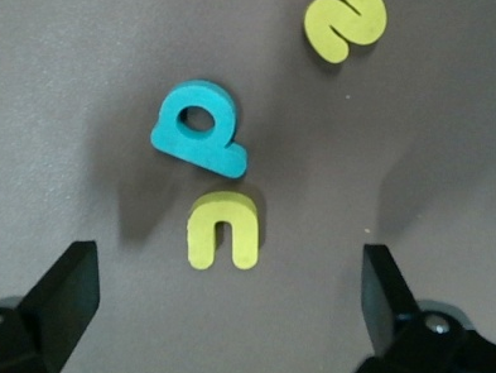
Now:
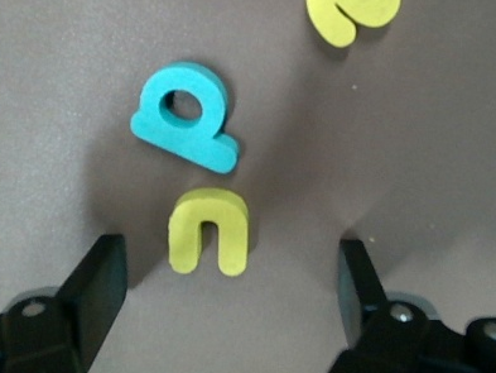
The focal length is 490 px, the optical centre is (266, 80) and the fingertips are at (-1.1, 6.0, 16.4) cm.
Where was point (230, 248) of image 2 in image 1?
[243, 244]
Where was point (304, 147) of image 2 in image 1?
[306, 151]
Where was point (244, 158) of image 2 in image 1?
[251, 163]
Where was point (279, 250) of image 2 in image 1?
[286, 244]
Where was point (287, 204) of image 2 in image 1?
[292, 202]
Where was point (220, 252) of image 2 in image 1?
[234, 248]
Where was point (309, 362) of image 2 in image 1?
[317, 342]
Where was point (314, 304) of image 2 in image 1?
[320, 291]
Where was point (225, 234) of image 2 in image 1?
[238, 232]
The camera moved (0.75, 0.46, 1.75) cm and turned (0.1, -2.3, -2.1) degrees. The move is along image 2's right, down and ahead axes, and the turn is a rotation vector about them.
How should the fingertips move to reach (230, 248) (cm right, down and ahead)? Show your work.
In image 1: (243, 244)
Lens distortion: small
Corrected for the turn = (243, 244) rotated by (-0.1, 2.3, 2.1) degrees = (257, 244)
Disparity in x = 257 - 230 = 27 px
Pixels from centre = 257 - 266 = -9 px
Depth = (focal length * move right - pixels from centre * move ahead) / disparity = (490 * 0.75 - (-9) * 1.75) / 27 = (367.5 - (-15.75)) / 27 = 383.25 / 27 = 14.2 cm
Right of the camera = (x - centre x) * depth / focal length = (230 - 266) * 14.2 / 490 = -1.0 cm
Down from the camera = (y - centre y) * depth / focal length = (248 - 80) * 14.2 / 490 = 4.9 cm
From the fingertips = (right, down, depth) - fingertips = (-1.0, 4.9, 14.2) - (-1.1, 6.0, 16.4) = (0.1, -1.1, -2.2) cm
If I closed now, would that point be between the fingertips? maybe
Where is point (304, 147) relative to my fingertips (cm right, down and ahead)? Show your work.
In image 1: (306, 151)
Lens distortion: small
Corrected for the turn = (306, 151) rotated by (-0.1, 2.3, 2.1) degrees = (323, 154)
Disparity in x = 323 - 304 = 19 px
Pixels from centre = 323 - 266 = 57 px
Depth = (focal length * move right - pixels from centre * move ahead) / disparity = (490 * 0.75 - 57 * 1.75) / 19 = (367.5 - 99.75) / 19 = 267.75 / 19 = 14.1 cm
Right of the camera = (x - centre x) * depth / focal length = (304 - 266) * 14.1 / 490 = 1.1 cm
Down from the camera = (y - centre y) * depth / focal length = (147 - 80) * 14.1 / 490 = 1.9 cm
From the fingertips = (right, down, depth) - fingertips = (1.1, 1.9, 14.1) - (-1.1, 6.0, 16.4) = (2.2, -4.1, -2.3) cm
If I closed now, would that point be between the fingertips? no
